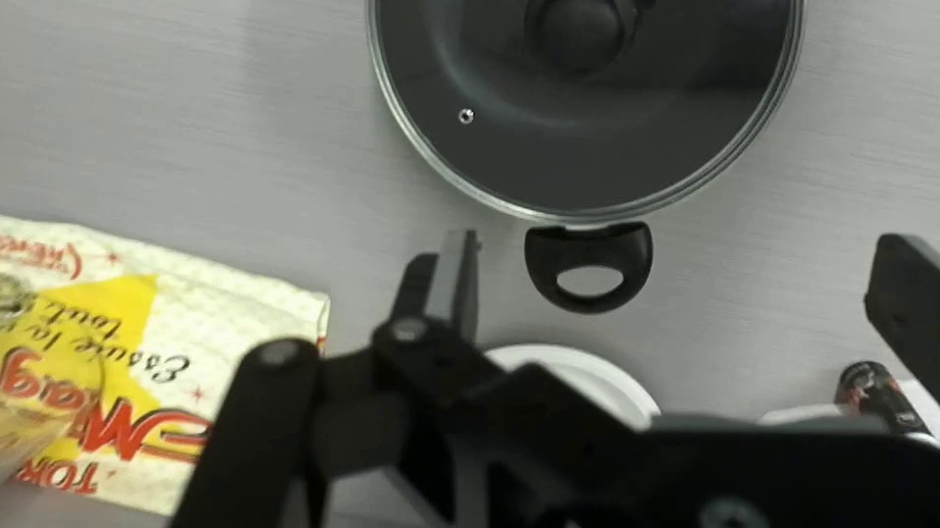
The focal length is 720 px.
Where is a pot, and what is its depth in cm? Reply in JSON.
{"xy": [548, 258], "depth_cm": 47.2}
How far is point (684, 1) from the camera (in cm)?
41.0
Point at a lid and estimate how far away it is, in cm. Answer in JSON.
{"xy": [585, 116], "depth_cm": 47.1}
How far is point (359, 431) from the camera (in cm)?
11.1
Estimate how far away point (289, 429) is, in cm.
9.3
